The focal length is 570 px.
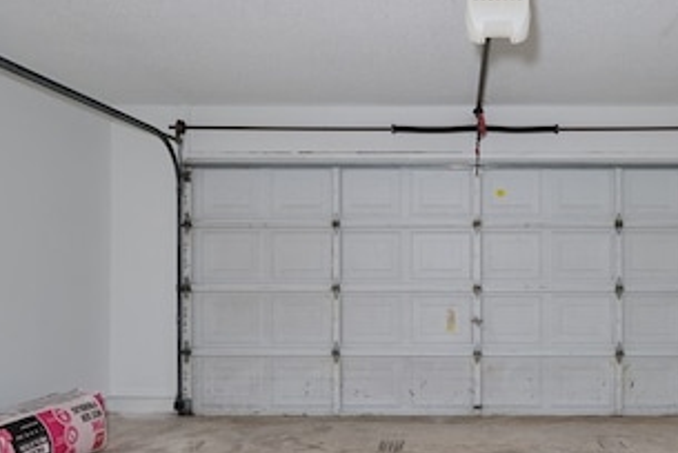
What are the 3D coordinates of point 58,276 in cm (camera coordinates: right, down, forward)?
(-202, 41, 500)

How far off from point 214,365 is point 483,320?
234 centimetres

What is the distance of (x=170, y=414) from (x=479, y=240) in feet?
9.91

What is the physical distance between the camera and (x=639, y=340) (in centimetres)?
431

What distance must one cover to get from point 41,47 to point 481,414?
4.07 m

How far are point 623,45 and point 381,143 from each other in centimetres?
221

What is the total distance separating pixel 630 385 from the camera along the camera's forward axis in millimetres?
4304

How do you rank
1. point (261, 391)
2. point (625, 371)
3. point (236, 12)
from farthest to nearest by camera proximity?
1. point (261, 391)
2. point (625, 371)
3. point (236, 12)

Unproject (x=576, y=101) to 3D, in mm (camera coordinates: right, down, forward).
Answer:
(1988, -1046, 4428)

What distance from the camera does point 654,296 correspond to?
170 inches

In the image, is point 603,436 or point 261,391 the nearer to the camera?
point 603,436

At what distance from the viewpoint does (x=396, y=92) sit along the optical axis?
4.57 meters

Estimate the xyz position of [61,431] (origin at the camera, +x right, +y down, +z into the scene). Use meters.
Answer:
(-1.59, 1.27, 3.90)

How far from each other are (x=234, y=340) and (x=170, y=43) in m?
2.46

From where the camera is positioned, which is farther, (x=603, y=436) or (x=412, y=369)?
(x=412, y=369)

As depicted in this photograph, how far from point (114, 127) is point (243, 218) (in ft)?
4.55

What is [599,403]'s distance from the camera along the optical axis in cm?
436

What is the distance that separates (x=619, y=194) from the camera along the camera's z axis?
444cm

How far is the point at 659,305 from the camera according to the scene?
14.1ft

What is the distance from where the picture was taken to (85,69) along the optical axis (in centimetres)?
468

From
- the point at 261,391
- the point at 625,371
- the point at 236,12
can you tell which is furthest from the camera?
the point at 261,391

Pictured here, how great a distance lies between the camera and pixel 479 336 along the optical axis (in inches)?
184

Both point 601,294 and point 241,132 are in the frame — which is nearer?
point 601,294
